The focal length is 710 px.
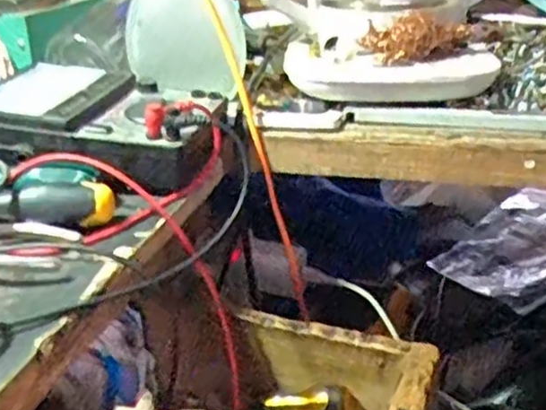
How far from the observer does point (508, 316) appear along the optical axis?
783 millimetres

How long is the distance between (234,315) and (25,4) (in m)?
0.330

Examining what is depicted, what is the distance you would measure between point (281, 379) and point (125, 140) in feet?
0.616

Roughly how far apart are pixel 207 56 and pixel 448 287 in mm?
426

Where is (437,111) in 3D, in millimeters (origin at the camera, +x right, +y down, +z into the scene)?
(122, -69, 517)

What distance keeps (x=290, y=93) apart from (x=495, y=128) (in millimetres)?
165

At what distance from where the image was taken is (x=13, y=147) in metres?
0.461

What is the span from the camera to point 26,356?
12.94 inches

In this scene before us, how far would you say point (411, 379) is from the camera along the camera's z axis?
1.359 ft

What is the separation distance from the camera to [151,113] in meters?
0.442

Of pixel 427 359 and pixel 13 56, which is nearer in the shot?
pixel 427 359

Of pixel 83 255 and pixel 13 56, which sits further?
pixel 13 56

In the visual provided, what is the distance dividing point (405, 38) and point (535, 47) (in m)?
0.140

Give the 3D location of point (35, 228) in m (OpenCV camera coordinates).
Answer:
(-0.136, 0.013, 0.408)

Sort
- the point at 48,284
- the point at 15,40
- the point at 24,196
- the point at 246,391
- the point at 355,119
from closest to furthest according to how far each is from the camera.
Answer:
the point at 48,284 < the point at 24,196 < the point at 246,391 < the point at 355,119 < the point at 15,40

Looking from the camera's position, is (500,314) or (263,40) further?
(500,314)

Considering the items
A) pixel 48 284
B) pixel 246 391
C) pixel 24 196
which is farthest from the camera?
pixel 246 391

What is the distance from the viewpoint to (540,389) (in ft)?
2.456

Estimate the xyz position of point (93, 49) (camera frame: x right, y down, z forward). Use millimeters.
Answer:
(-140, -121, 545)

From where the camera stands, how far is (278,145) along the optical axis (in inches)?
21.04

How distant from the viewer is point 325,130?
1.738ft

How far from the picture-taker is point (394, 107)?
0.527 m

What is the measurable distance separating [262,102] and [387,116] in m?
0.099
